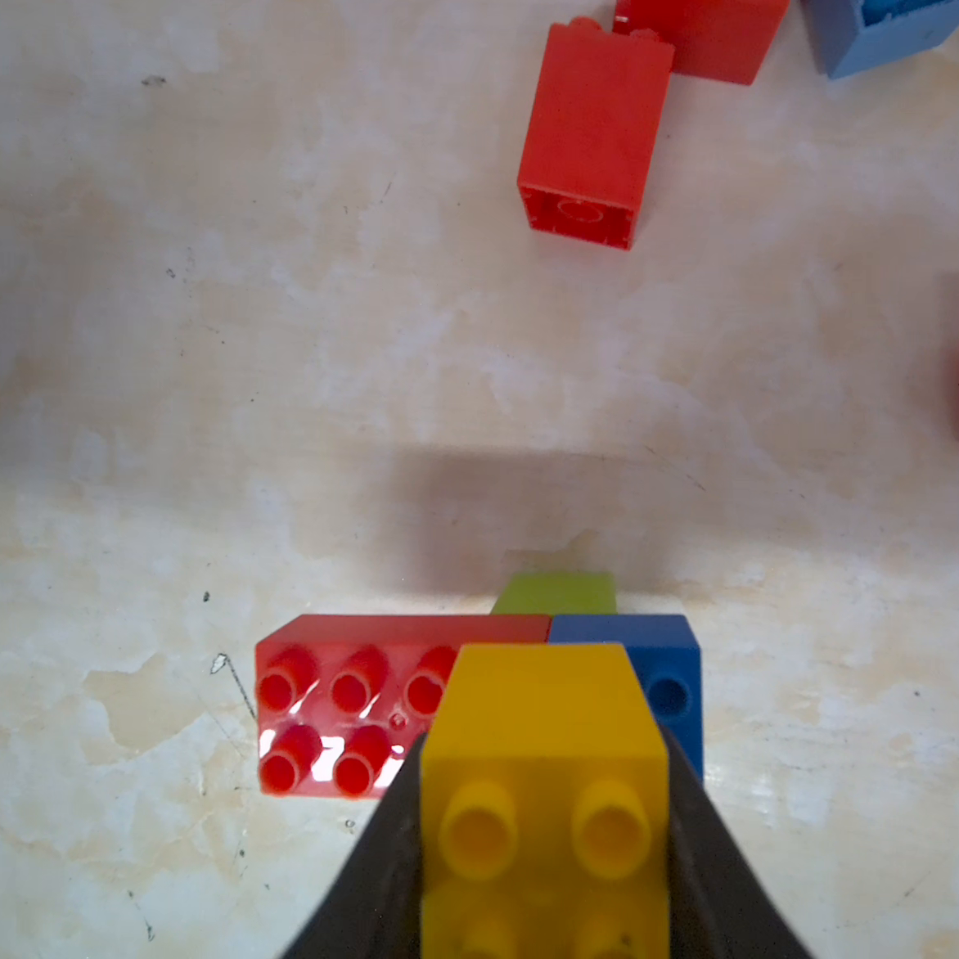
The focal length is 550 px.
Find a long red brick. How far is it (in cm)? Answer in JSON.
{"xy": [333, 708], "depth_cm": 11.7}
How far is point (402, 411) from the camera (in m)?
0.175
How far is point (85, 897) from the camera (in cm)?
18.9
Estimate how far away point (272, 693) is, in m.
0.121
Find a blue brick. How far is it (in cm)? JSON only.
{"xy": [668, 683], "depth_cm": 11.2}
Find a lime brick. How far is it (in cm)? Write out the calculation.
Pixel: (558, 593)
Edges: (500, 594), (615, 593)
Apparent size = sqrt((615 - 500)^2 + (594 - 593)^2) = 115 px
True size ≈ 3.3 cm
Distance = focal length * true size / apparent size = 550 * 3.3 / 115 = 15.8 cm
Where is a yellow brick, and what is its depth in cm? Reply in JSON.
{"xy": [546, 826], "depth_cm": 7.0}
